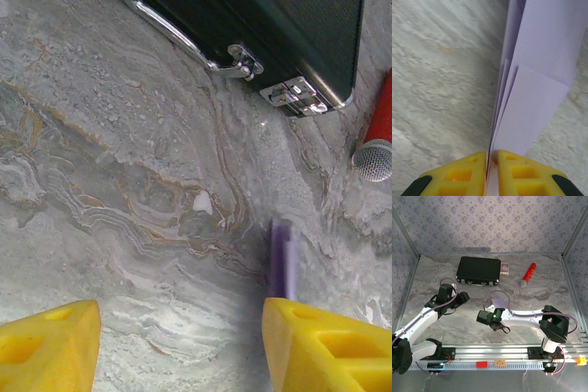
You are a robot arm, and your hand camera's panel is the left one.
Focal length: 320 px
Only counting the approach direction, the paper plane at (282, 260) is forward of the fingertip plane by 8 in.
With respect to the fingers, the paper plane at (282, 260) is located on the right.
